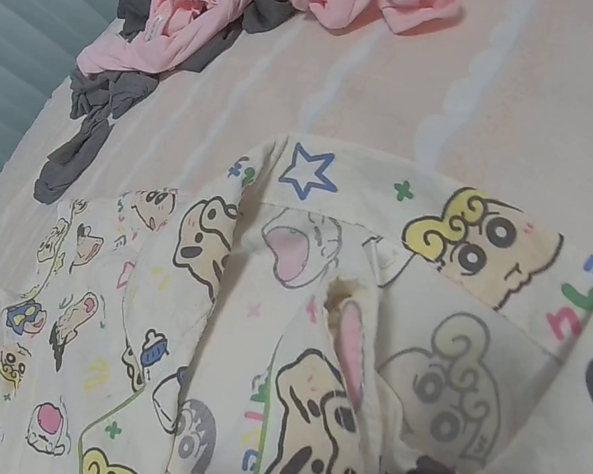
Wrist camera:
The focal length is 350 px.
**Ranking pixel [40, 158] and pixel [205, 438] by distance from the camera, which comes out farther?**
Pixel [40, 158].

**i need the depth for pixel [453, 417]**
About 3.4 inches.

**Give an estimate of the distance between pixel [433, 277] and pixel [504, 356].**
About 1.3 inches.

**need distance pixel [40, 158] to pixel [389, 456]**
About 27.8 inches.

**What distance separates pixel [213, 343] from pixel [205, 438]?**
About 1.6 inches.

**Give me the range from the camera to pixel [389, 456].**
About 3.5 inches.

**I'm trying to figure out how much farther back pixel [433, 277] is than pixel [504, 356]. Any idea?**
About 0.9 inches.

